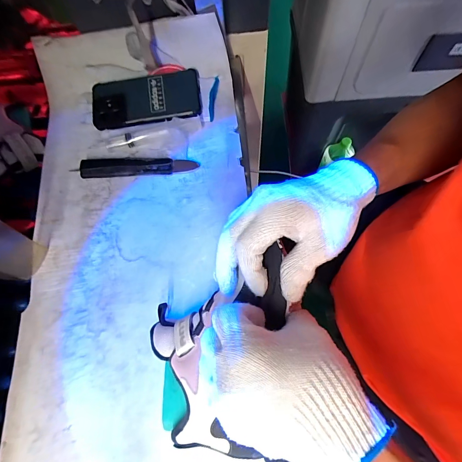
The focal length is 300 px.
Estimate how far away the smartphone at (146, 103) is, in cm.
46.0
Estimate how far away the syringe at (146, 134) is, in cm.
44.8
